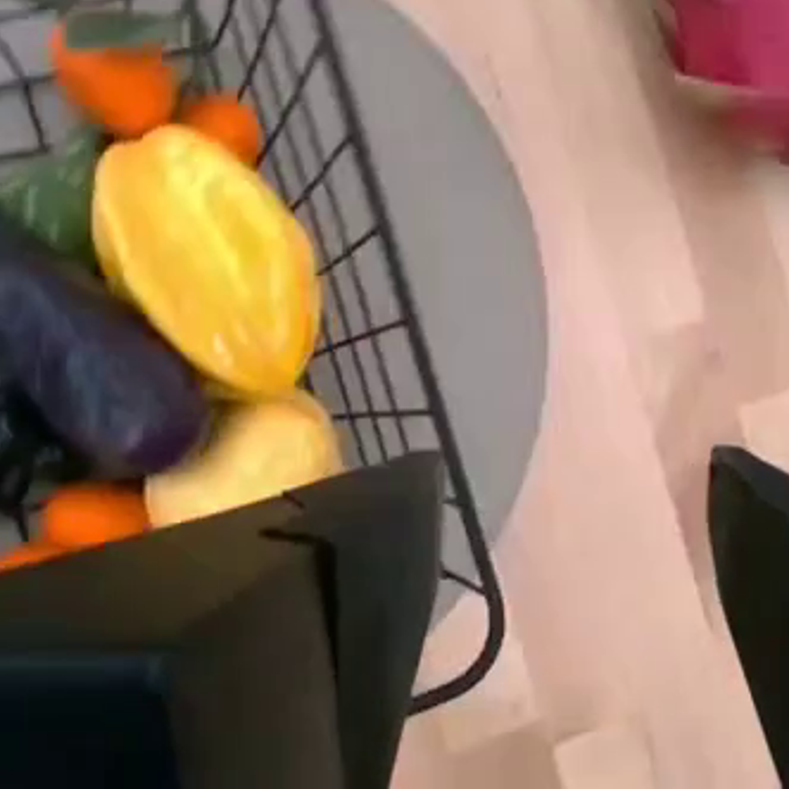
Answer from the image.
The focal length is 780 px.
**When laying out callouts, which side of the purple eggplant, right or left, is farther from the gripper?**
left

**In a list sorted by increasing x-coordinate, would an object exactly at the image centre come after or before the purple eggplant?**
after

